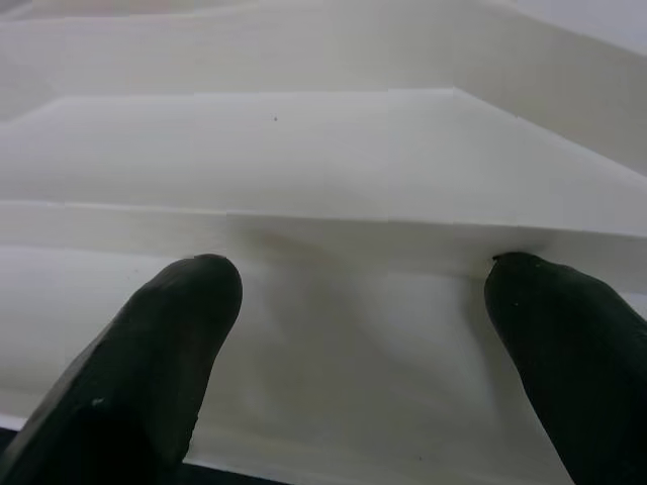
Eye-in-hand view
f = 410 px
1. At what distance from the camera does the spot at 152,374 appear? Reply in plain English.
60 millimeters, roughly.
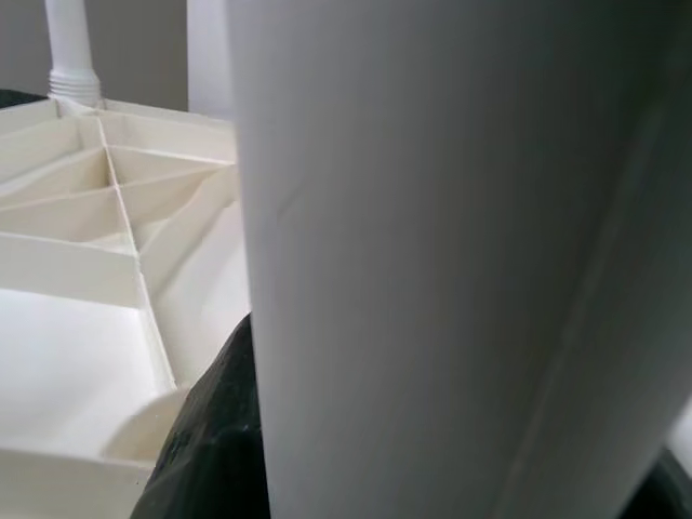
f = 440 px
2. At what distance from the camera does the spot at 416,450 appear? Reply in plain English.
57 millimeters, roughly.
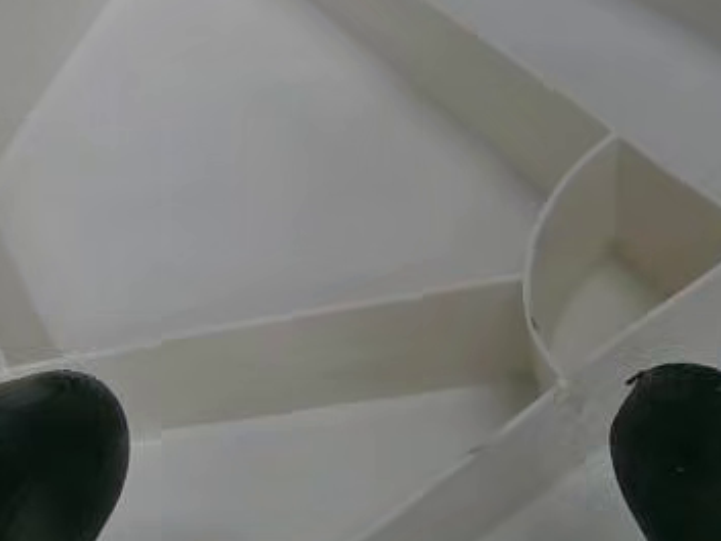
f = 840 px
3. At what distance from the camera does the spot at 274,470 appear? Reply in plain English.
155 millimeters, roughly.
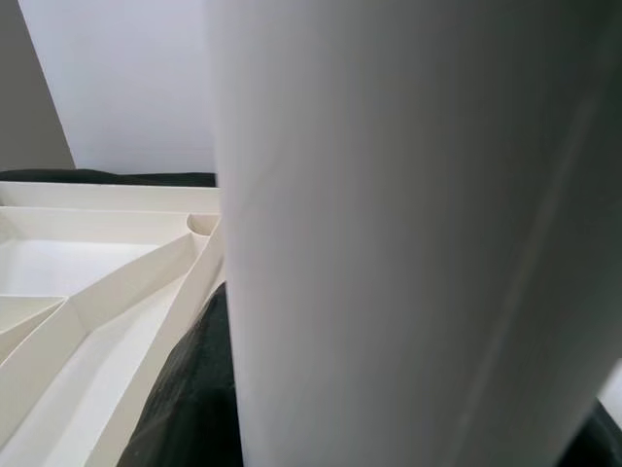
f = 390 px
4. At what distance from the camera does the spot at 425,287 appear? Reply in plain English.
52 millimeters, roughly.
